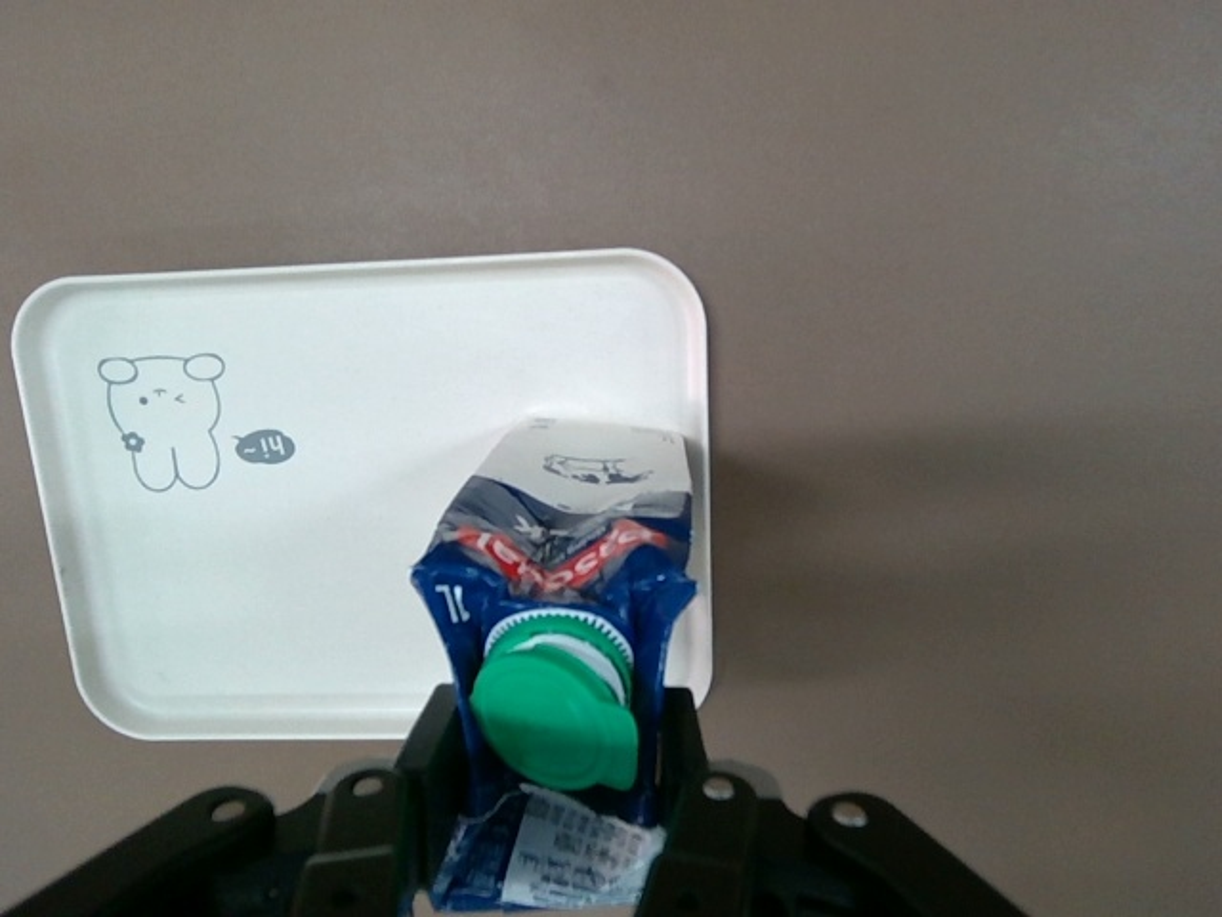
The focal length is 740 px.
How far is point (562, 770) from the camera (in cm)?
13.6
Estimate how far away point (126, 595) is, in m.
0.359
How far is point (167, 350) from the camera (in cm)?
33.7
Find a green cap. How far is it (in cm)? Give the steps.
Location: (554, 682)
Opposite edges: (551, 608), (557, 787)
Span in pixels = sqrt((557 - 551)**2 + (787 - 608)**2) = 179 px
Physical span ~ 3.3 cm
Distance from the camera = focal length * physical span / span in pixels = 740 * 3.3 / 179 = 13.6 cm
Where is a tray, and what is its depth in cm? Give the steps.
Location: (239, 533)
Opposite edges: (355, 265), (379, 736)
Span in pixels = sqrt((379 - 355)**2 + (736 - 265)**2) = 472 px
Physical span ~ 22.4 cm
Distance from the camera = focal length * physical span / span in pixels = 740 * 22.4 / 472 = 35.1 cm
